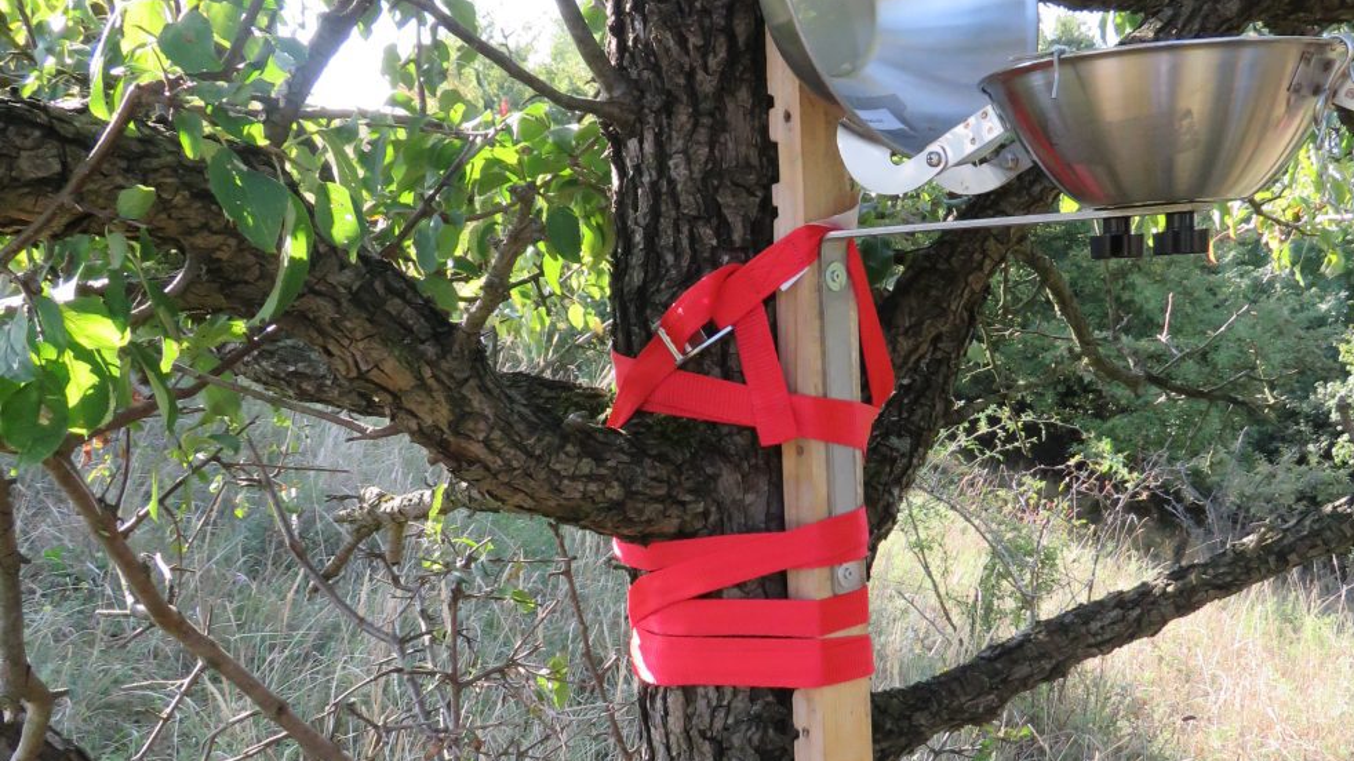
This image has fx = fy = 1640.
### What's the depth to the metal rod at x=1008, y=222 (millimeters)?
Its depth is about 787 mm.

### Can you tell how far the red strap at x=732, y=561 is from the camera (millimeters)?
It's 935 mm away.

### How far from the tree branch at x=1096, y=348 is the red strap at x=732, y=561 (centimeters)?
approx 54.1 cm

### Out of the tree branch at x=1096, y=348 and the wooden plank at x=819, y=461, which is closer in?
The wooden plank, by the look of it.

